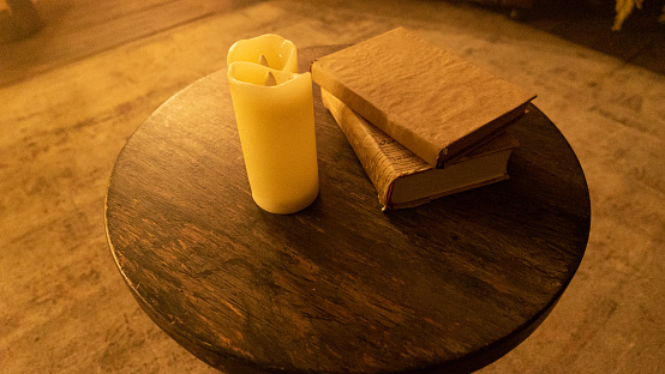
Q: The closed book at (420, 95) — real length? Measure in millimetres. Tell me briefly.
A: 214mm, roughly.
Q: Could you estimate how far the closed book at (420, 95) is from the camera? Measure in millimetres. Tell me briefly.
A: Close to 535mm.
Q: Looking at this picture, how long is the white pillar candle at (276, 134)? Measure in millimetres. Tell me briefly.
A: Roughly 136mm at its longest.
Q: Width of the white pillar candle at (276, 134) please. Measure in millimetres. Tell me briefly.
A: Somewhere near 68mm.
